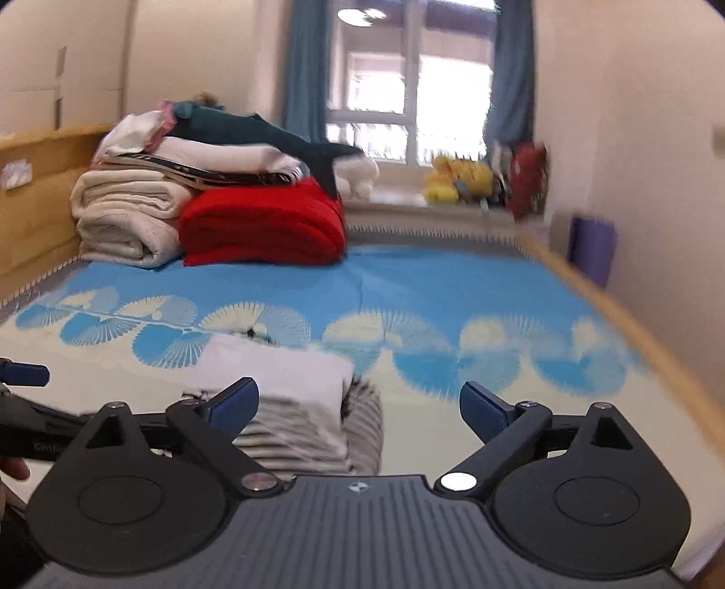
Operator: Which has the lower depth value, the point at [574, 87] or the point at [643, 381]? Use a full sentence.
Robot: Looking at the point at [574, 87] and the point at [643, 381], what sits nearer the lens is the point at [643, 381].
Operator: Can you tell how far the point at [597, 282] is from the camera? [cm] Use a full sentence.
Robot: The distance between the lens and the point at [597, 282] is 119.6 centimetres.
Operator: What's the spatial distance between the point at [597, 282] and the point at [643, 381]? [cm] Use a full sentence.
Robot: The Euclidean distance from the point at [597, 282] to the point at [643, 381] measures 80.0 centimetres.
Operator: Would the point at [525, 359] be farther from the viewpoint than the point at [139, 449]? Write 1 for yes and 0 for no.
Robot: 1
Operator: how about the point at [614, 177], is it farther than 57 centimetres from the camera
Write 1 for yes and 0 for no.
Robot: 1
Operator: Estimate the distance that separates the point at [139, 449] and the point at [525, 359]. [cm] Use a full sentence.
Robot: The segment joining the point at [139, 449] and the point at [525, 359] has a length of 72.3 centimetres.
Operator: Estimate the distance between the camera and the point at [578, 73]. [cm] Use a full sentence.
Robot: The point at [578, 73] sits 108.5 centimetres from the camera.
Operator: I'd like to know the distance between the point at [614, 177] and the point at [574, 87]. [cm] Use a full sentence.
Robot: The vector from the point at [614, 177] to the point at [574, 87] has a length of 49.9 centimetres.
